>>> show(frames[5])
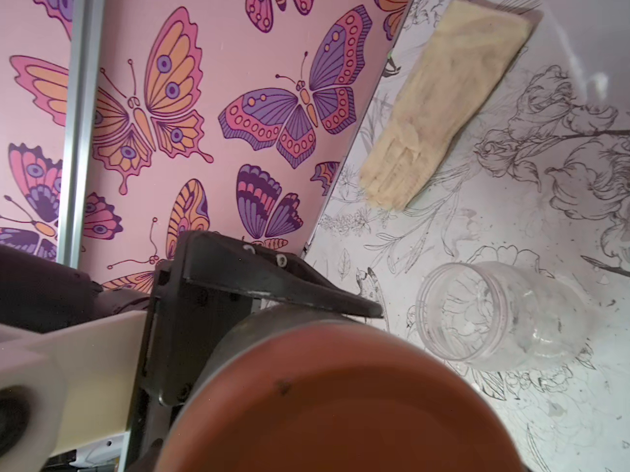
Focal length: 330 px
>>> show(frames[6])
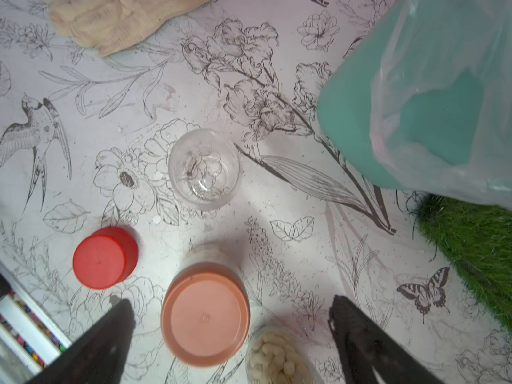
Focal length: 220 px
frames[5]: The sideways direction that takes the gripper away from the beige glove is left.
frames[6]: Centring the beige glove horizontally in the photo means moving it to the right.
